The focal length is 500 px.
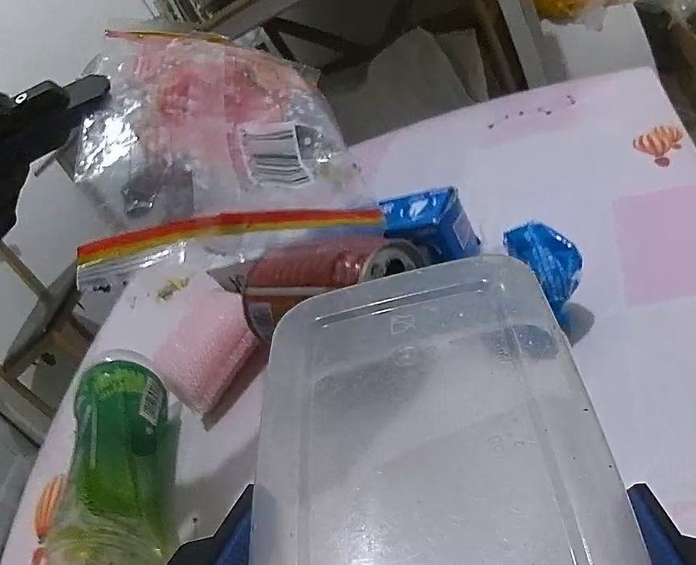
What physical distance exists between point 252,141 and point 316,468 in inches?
5.34

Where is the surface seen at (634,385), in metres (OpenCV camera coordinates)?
(0.117, 0.040, 0.177)

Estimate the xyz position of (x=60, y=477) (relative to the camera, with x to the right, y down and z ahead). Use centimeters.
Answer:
(-27.3, 15.8, 37.6)

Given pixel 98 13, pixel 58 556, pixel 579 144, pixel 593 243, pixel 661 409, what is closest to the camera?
pixel 661 409

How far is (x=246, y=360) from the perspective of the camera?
32.2cm

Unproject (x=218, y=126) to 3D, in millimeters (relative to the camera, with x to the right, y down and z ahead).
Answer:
(-54, -64, 192)

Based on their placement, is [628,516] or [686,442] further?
[686,442]

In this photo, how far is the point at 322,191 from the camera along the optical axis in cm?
19.2

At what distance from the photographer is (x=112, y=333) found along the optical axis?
1.832ft

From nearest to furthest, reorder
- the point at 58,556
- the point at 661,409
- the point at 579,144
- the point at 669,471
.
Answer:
the point at 669,471 < the point at 661,409 < the point at 58,556 < the point at 579,144

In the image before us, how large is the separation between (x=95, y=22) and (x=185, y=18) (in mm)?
1287

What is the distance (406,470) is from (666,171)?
27.9 centimetres

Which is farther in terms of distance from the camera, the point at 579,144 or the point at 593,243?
the point at 579,144

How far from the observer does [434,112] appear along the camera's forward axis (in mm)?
1328

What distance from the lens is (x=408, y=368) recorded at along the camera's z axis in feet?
0.396

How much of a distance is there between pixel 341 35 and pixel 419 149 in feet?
4.818

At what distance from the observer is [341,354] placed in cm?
13.2

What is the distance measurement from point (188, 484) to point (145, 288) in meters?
0.383

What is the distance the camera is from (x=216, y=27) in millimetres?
788

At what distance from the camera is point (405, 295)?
0.142 meters

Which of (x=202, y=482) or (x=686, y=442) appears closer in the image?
(x=686, y=442)

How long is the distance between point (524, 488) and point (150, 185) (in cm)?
15.4

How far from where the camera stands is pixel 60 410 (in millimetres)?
490
